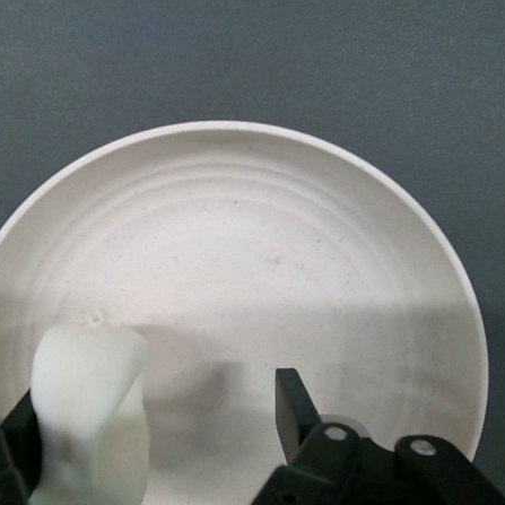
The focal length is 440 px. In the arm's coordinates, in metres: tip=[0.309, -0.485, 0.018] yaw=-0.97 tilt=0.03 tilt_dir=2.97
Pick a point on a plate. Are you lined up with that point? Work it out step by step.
Plate: at (285, 257)
Where the gripper would land: (176, 377)
Gap right in the image: about 0.046 m
Gap up in the image: about 0.052 m
Image right, in the arm's axes = (cos(yaw), sin(yaw)) = (cos(-0.97), sin(-0.97)) = (0.565, -0.825)
Image up, in the arm's axes = (-sin(yaw), cos(yaw)) = (0.825, 0.565)
Move = gap right * image right + gap up * image up = 0.046 * (0.565, -0.825) + 0.052 * (0.825, 0.565) = (0.069, -0.009) m
Goal = tip + move = (0.309, -0.485) + (0.069, -0.009) = (0.378, -0.494) m
Distance to move = sqrt(0.069^2 + (-0.009)^2) = 0.070 m
Lined up (within 0.02 m)? 0.070 >= 0.02, so no
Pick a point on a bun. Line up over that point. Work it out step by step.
Bun: at (90, 409)
Where the gripper would land: (176, 377)
Gap right in the image: about -0.020 m
Gap up in the image: about 0.017 m (as if seen from straight overhead; perspective puts the point's pixel below the landing spot)
Image right, in the arm's axes = (cos(yaw), sin(yaw)) = (cos(-0.97), sin(-0.97)) = (0.565, -0.825)
Image up, in the arm's axes = (-sin(yaw), cos(yaw)) = (0.825, 0.565)
Move = gap right * image right + gap up * image up = -0.020 * (0.565, -0.825) + 0.017 * (0.825, 0.565) = (0.003, 0.026) m
Goal = tip + move = (0.309, -0.485) + (0.003, 0.026) = (0.312, -0.459) m
Distance to move = sqrt(0.003^2 + 0.026^2) = 0.026 m
Lined up already (within 0.02 m)? 0.026 >= 0.02, so no
